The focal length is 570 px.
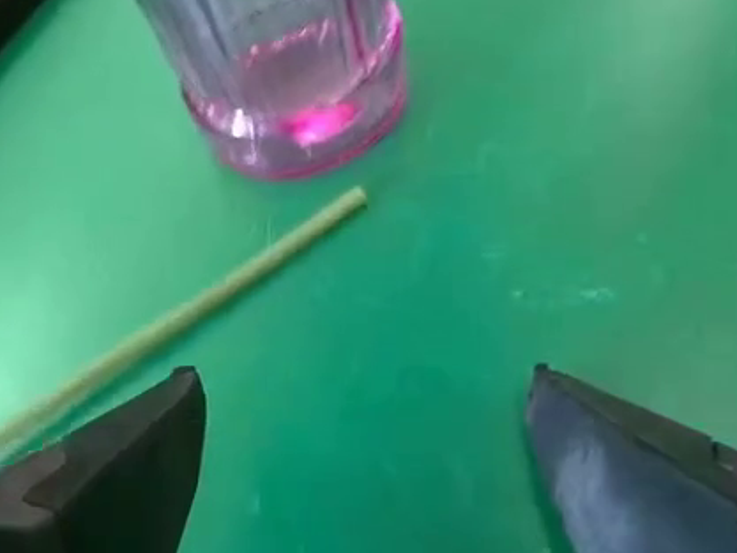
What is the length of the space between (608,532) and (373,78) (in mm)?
119

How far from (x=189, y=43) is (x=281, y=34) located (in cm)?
2.1

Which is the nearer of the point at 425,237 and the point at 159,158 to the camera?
the point at 425,237

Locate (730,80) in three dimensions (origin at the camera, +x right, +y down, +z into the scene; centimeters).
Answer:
(8.8, -4.8, 14.9)

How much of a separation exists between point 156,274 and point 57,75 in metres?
0.122

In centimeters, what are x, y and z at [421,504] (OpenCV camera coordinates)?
(1.0, 4.3, 10.9)

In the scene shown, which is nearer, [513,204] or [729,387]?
[729,387]

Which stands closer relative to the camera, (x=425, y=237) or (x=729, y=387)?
(x=729, y=387)

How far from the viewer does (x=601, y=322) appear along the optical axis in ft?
0.399

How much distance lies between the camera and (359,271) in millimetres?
140

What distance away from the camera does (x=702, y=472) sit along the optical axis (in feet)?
0.225

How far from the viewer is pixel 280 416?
4.86 inches

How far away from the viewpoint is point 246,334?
0.446 feet

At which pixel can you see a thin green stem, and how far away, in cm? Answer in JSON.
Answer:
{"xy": [144, 340], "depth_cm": 13.9}

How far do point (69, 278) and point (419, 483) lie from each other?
0.374ft

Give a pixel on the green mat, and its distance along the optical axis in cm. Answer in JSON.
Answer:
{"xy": [665, 165], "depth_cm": 13.9}

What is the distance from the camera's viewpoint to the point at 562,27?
17.2 centimetres

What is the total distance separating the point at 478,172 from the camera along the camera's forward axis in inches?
5.86

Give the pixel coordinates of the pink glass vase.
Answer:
[276, 69]

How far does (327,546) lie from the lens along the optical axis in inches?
4.23
